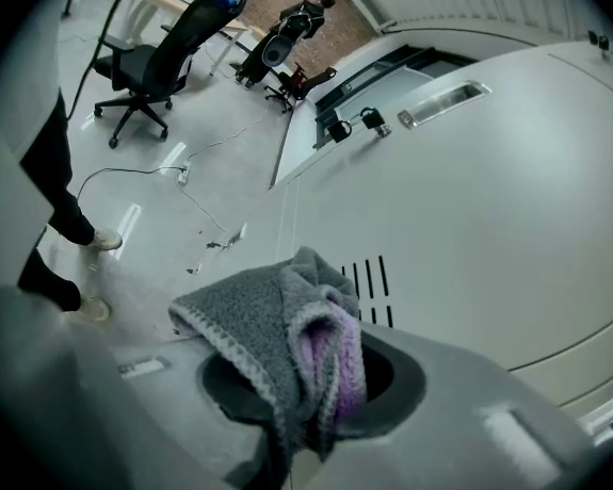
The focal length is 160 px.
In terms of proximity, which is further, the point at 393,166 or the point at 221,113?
the point at 221,113

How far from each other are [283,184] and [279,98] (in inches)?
133.83

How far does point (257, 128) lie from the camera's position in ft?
5.580

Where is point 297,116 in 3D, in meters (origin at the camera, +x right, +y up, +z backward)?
(-0.164, 2.022, -2.113)

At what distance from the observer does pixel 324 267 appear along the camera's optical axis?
0.110 metres

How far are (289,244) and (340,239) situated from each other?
7.4 cm

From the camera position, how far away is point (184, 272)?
834mm

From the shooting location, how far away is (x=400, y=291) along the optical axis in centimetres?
8.7

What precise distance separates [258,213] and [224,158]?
1346 millimetres

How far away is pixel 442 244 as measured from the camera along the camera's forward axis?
7.6cm

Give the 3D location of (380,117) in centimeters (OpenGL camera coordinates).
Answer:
(7.5, 13.3, -13.0)

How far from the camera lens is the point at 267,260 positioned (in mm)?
216

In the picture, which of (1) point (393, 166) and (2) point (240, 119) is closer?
(1) point (393, 166)

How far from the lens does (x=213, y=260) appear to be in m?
0.465

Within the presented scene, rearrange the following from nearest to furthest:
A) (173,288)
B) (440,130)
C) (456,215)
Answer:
(456,215) < (440,130) < (173,288)

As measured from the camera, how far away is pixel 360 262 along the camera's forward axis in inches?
4.49

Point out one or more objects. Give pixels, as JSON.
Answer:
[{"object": "office chair", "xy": [162, 55]}]

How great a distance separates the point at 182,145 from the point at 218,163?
0.334 m
